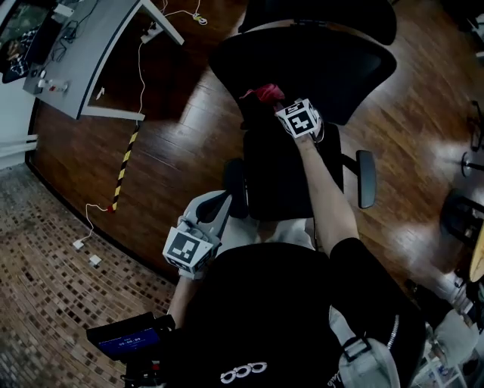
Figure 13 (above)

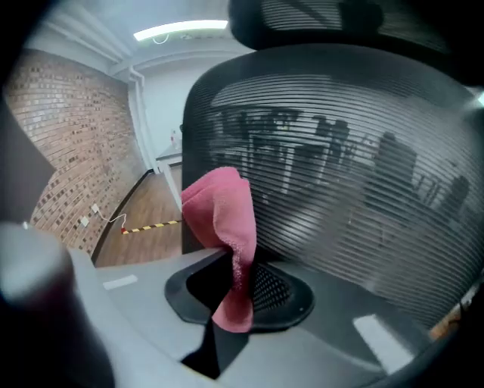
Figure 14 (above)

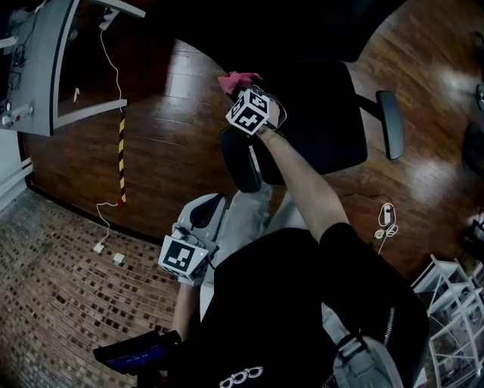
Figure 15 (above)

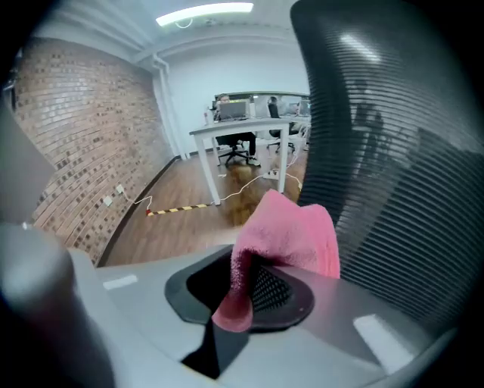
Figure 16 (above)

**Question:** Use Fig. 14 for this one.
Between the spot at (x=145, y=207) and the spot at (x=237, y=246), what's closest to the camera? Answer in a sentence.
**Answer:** In the comparison between the spot at (x=145, y=207) and the spot at (x=237, y=246), the closer to the camera is the spot at (x=237, y=246).

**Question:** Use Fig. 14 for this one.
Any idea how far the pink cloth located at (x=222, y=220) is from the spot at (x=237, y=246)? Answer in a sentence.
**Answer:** The pink cloth located at (x=222, y=220) and the spot at (x=237, y=246) are 25 mm apart.

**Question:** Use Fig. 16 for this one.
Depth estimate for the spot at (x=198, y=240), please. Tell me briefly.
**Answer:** The scene depth at the spot at (x=198, y=240) is 885 mm.

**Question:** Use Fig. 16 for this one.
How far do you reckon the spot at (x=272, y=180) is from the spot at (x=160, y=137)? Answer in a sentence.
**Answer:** The real-world distance between the spot at (x=272, y=180) and the spot at (x=160, y=137) is approximately 2559 mm.

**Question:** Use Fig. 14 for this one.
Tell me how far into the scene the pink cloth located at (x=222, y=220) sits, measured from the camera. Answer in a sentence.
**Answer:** Measured from the camera, the pink cloth located at (x=222, y=220) is 94 mm away.

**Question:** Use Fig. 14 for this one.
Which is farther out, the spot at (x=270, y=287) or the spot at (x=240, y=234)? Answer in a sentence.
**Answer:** Of the pair the spot at (x=270, y=287) and the spot at (x=240, y=234), the one farther out is the spot at (x=240, y=234).

